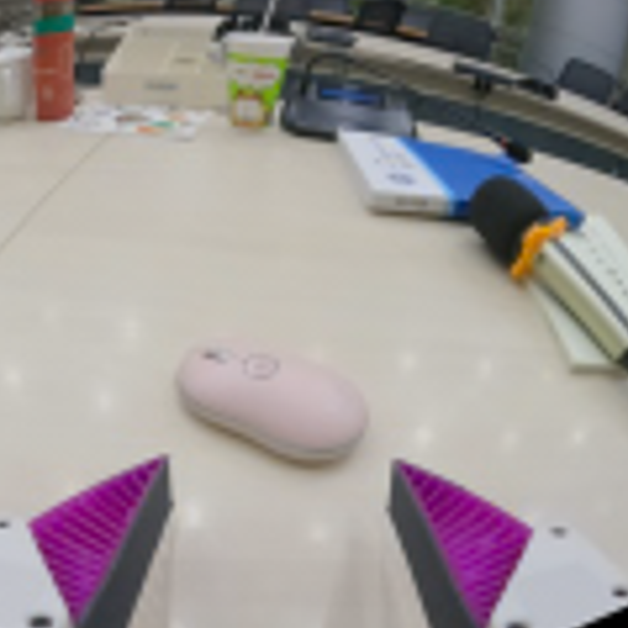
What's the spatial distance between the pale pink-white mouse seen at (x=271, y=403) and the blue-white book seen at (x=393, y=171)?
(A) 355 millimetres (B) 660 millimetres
(A) 355 millimetres
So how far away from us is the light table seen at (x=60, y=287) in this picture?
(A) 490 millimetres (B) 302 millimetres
(B) 302 millimetres
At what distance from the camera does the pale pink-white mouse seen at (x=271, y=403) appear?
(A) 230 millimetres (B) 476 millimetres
(A) 230 millimetres
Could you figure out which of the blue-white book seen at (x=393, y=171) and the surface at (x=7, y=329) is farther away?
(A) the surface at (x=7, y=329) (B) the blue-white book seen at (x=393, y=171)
(B) the blue-white book seen at (x=393, y=171)
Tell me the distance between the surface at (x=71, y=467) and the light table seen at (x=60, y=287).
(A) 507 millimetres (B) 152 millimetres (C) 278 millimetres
(B) 152 millimetres
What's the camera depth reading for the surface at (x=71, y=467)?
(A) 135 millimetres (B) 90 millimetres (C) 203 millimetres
(C) 203 millimetres
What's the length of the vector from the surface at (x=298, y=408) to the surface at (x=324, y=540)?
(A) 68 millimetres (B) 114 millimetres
(A) 68 millimetres
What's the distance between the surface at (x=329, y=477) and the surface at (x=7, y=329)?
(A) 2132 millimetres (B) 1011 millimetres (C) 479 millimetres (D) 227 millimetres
(D) 227 millimetres
